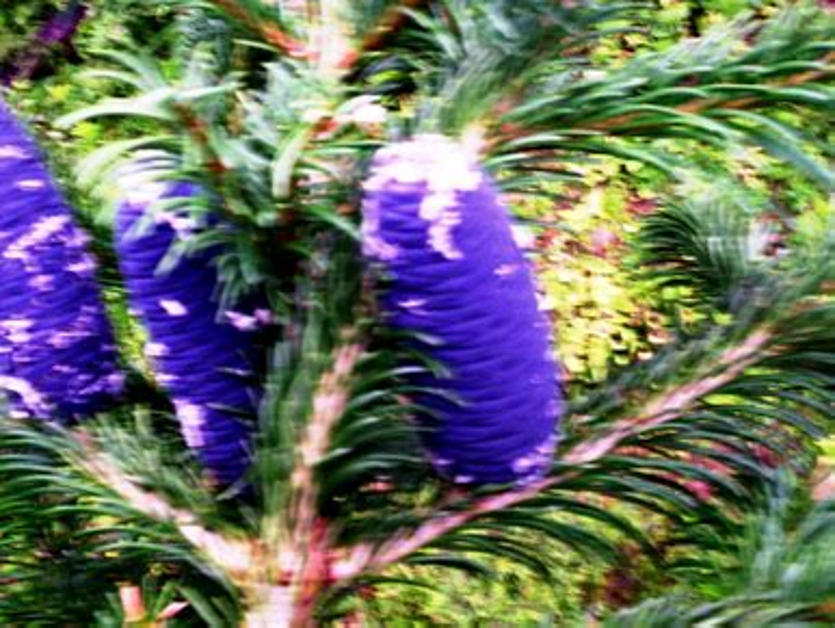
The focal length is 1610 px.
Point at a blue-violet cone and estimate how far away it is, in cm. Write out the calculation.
Pixel: (464, 312)
Edges: (412, 139), (515, 477)
Size in the image = √((515 - 412)² + (477 - 139)²) = 353 px
Physical size ≈ 5.9 cm
Depth = focal length · physical size / size in the image = 1610 · 5.9 / 353 = 26.9 cm
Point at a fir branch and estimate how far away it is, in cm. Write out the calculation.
Pixel: (570, 464)
Edges: (336, 577), (769, 338)
Size in the image = √((769 - 336)² + (577 - 338)²) = 495 px
Physical size ≈ 9.6 cm
Depth = focal length · physical size / size in the image = 1610 · 9.6 / 495 = 31.2 cm
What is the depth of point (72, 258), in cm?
30.3
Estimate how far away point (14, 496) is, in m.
0.304
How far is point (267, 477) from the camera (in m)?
0.281
